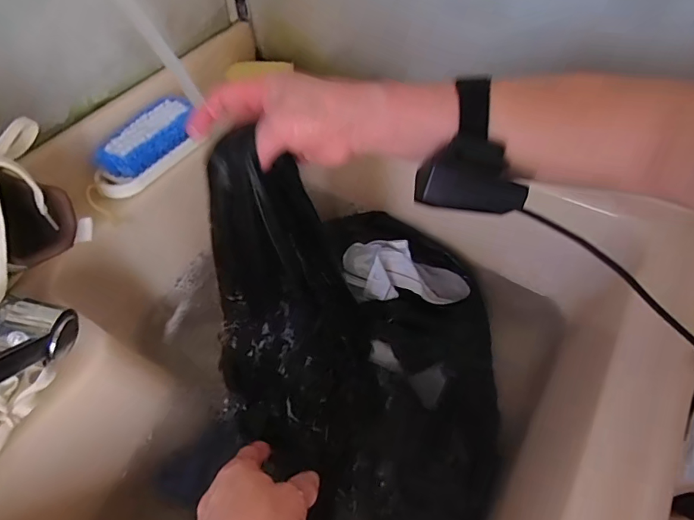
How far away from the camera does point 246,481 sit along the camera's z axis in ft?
0.991

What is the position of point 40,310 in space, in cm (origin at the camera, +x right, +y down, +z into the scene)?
(-22.2, 3.6, 33.7)

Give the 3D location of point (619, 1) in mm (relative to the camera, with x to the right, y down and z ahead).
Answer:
(235, -223, 402)

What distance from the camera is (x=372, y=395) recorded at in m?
0.494

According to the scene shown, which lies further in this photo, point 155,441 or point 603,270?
point 603,270

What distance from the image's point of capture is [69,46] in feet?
1.512

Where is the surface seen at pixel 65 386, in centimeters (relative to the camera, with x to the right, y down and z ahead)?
(-22.3, 10.0, 36.9)

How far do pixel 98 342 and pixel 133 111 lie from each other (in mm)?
293

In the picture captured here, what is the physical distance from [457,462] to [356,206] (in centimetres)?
35.2

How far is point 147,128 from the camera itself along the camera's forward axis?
51.8 centimetres

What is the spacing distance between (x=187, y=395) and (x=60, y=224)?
205 millimetres

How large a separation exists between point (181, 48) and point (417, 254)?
410 mm

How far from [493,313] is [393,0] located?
0.379m

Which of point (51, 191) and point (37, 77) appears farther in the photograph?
point (37, 77)

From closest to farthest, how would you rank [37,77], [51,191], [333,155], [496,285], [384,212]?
[333,155], [51,191], [37,77], [496,285], [384,212]

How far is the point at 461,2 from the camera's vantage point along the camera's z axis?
46.9 cm

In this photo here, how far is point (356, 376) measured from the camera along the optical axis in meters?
0.486

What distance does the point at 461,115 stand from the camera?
12.43 inches

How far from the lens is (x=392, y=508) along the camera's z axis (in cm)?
44.4

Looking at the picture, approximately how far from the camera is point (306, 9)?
1.900 feet

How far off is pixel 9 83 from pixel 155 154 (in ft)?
0.454

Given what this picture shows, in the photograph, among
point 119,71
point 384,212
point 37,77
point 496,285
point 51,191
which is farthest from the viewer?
point 384,212

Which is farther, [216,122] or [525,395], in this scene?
[525,395]
